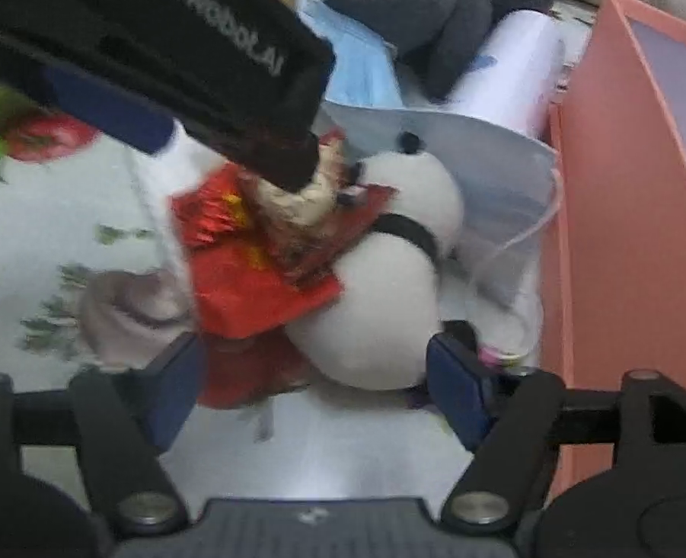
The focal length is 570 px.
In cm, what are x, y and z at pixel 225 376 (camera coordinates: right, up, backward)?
(-4.8, -4.1, -22.7)

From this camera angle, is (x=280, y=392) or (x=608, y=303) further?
(x=280, y=392)

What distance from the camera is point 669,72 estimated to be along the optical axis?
30.0cm

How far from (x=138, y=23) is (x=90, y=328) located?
0.185 meters

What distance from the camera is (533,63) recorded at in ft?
1.083

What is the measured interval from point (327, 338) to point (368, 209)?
5.1 centimetres

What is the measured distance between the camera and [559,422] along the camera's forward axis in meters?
0.086

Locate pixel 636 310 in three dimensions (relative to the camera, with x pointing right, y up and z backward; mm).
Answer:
(102, -13, -178)

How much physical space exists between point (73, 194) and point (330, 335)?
16.0 cm

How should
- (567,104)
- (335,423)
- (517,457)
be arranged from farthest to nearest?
(567,104)
(335,423)
(517,457)

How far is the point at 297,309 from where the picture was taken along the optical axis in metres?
0.206

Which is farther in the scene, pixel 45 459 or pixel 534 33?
pixel 534 33

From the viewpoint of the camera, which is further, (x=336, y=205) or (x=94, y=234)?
(x=94, y=234)

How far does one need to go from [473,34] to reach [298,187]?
0.840ft

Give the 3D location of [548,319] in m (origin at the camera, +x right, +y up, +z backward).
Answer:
(0.097, -0.021, -0.256)

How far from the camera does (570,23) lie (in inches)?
19.88

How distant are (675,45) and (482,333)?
0.219m

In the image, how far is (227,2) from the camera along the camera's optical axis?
3.10 inches

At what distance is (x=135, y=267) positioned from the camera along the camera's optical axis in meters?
0.250

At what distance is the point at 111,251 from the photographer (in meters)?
0.253

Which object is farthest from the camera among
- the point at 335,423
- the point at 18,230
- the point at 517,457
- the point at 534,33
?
the point at 534,33

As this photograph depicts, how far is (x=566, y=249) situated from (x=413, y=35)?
16.4 centimetres

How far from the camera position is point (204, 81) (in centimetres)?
8.5
